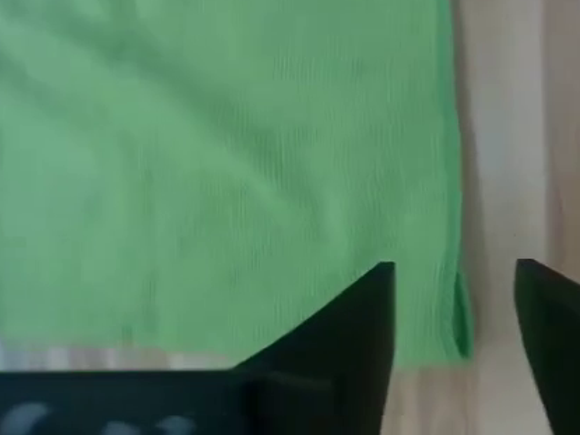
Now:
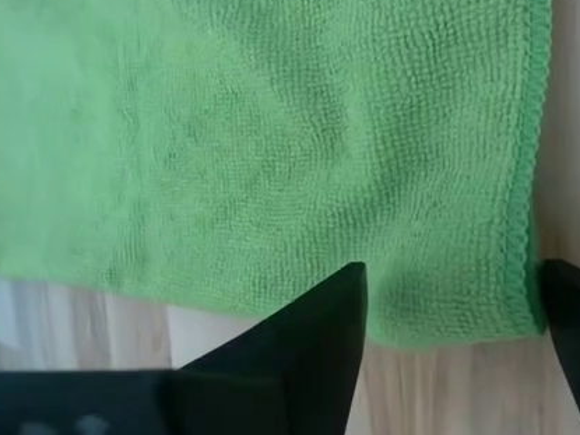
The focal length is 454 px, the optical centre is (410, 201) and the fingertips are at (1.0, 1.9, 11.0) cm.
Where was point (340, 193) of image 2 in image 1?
[323, 266]
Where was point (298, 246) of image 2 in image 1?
[290, 305]
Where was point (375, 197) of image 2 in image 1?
[350, 269]
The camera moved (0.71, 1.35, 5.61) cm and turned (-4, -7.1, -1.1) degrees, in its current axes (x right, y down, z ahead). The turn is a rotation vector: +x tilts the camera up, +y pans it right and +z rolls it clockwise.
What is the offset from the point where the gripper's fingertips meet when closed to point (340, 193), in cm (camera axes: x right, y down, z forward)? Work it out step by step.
Same point in image 1: (323, 266)
Lens distortion: small
With the camera's turn undone = (323, 266) rotated by (4, 7.1, 1.1) degrees = (380, 232)
Disparity in x = 380 - 340 = 40 px
Pixels from centre = 380 - 410 = -30 px
Depth = (focal length * move right - pixels from centre * move ahead) / disparity = (454 * 0.71 - (-30) * 5.61) / 40 = (322.34 - (-168.3)) / 40 = 490.64 / 40 = 12.3 cm
Right of the camera = (x - centre x) * depth / focal length = (340 - 410) * 12.3 / 454 = -1.9 cm
Down from the camera = (y - centre y) * depth / focal length = (193 - 201) * 12.3 / 454 = -0.2 cm
From the fingertips = (right, down, depth) - fingertips = (-1.9, -0.2, 12.3) - (1.0, 1.9, 11.0) = (-2.9, -2.1, 1.3) cm
If I closed now, would that point be between the fingertips? no
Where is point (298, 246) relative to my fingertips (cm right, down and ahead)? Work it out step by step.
Same point in image 1: (290, 305)
Lens distortion: small
With the camera's turn undone = (290, 305) rotated by (4, 7.1, 1.1) degrees = (348, 268)
Disparity in x = 348 - 298 = 50 px
Pixels from centre = 348 - 410 = -62 px
Depth = (focal length * move right - pixels from centre * move ahead) / disparity = (454 * 0.71 - (-62) * 5.61) / 50 = (322.34 - (-347.82)) / 50 = 670.16 / 50 = 13.4 cm
Right of the camera = (x - centre x) * depth / focal length = (298 - 410) * 13.4 / 454 = -3.3 cm
Down from the camera = (y - centre y) * depth / focal length = (246 - 201) * 13.4 / 454 = 1.3 cm
From the fingertips = (right, down, depth) - fingertips = (-3.3, 1.3, 13.4) - (1.0, 1.9, 11.0) = (-4.3, -0.6, 2.4) cm
If I closed now, would that point be between the fingertips? no
